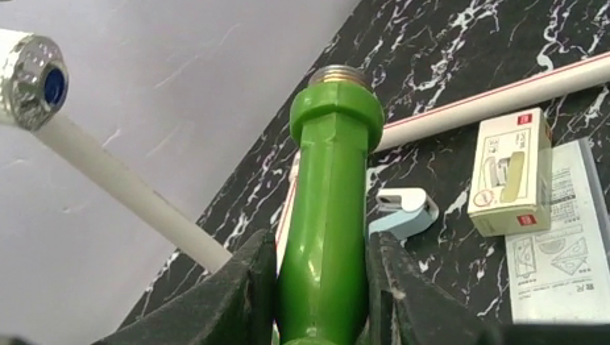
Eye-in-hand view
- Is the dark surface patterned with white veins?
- Yes, the dark surface has white, marble-like veins.
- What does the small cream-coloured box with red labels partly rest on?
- The box partly rests on a flat clear packet with printed shapes on it.
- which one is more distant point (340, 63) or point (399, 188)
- point (340, 63)
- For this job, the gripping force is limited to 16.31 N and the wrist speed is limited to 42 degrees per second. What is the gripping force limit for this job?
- The gripping force limit for this job is 16.31 N.
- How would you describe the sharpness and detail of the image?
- The image is somewhat soft and grainy, although the main objects remain recognisable.
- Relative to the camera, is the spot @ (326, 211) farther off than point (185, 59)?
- no
